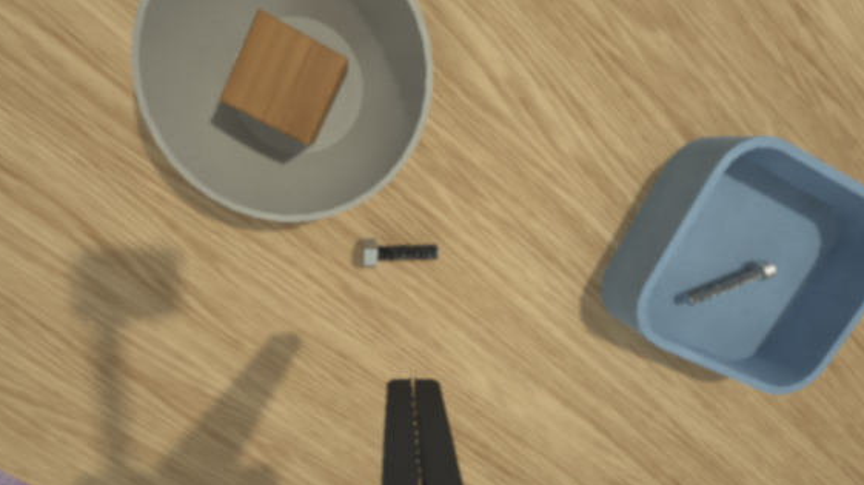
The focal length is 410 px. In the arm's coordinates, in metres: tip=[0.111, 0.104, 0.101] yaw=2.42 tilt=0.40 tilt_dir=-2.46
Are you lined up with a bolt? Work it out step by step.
Bolt: pixel (396, 253)
Where the gripper would land: (381, 266)
Error right in the picture ≈ 0.008 m
Error up in the picture ≈ 0.011 m
Picture right, in the arm's axes = (cos(yaw), sin(yaw)) = (cos(2.42), sin(2.42)) = (-0.751, 0.661)
Picture up, in the arm's axes = (-sin(yaw), cos(yaw)) = (-0.661, -0.751)
Move = error right · picture right + error up · picture up = 0.008 · (-0.751, 0.661) + 0.011 · (-0.661, -0.751) = (-0.013, -0.003) m
Target = tip + move = (0.111, 0.104) + (-0.013, -0.003) = (0.098, 0.101) m
Distance to move = √((-0.013)² + (-0.003)²) = 0.013 m
Lined up (within 0.02 m)? 0.013 < 0.02, so yes
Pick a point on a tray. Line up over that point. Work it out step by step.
Tray: pixel (740, 231)
Where the gripper would land: (381, 266)
Error right in the picture ≈ 0.226 m
Error up in the picture ≈ 0.016 m
Picture right, in the arm's axes = (cos(yaw), sin(yaw)) = (cos(2.42), sin(2.42)) = (-0.751, 0.661)
Picture up, in the arm's axes = (-sin(yaw), cos(yaw)) = (-0.661, -0.751)
Move = error right · picture right + error up · picture up = 0.226 · (-0.751, 0.661) + 0.016 · (-0.661, -0.751) = (-0.180, 0.137) m
Target = tip + move = (0.111, 0.104) + (-0.180, 0.137) = (-0.069, 0.241) m
Distance to move = √((-0.180)² + 0.137²) = 0.226 m
Lined up to begin with (within 0.02 m)? 0.226 ≥ 0.02, so no
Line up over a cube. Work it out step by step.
Cube: pixel (285, 79)
Where the gripper would land: (381, 266)
Error right in the picture ≈ -0.044 m
Error up in the picture ≈ 0.100 m
Picture right, in the arm's axes = (cos(yaw), sin(yaw)) = (cos(2.42), sin(2.42)) = (-0.751, 0.661)
Picture up, in the arm's axes = (-sin(yaw), cos(yaw)) = (-0.661, -0.751)
Move = error right · picture right + error up · picture up = -0.044 · (-0.751, 0.661) + 0.100 · (-0.661, -0.751) = (-0.033, -0.104) m
Target = tip + move = (0.111, 0.104) + (-0.033, -0.104) = (0.078, 0.000) m
Distance to move = √((-0.033)² + (-0.104)²) = 0.109 m
Lined up to begin with (within 0.02 m)? 0.109 ≥ 0.02, so no
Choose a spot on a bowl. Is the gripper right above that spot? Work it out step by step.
Bowl: pixel (319, 2)
Where the gripper would land: (381, 266)
Error right in the picture ≈ -0.030 m
Error up in the picture ≈ 0.140 m
Picture right, in the arm's axes = (cos(yaw), sin(yaw)) = (cos(2.42), sin(2.42)) = (-0.751, 0.661)
Picture up, in the arm's axes = (-sin(yaw), cos(yaw)) = (-0.661, -0.751)
Move = error right · picture right + error up · picture up = -0.030 · (-0.751, 0.661) + 0.140 · (-0.661, -0.751) = (-0.070, -0.125) m
Target = tip + move = (0.111, 0.104) + (-0.070, -0.125) = (0.041, -0.021) m
Distance to move = √((-0.070)² + (-0.125)²) = 0.143 m
Lined up (within 0.02 m)? 0.143 ≥ 0.02, so no
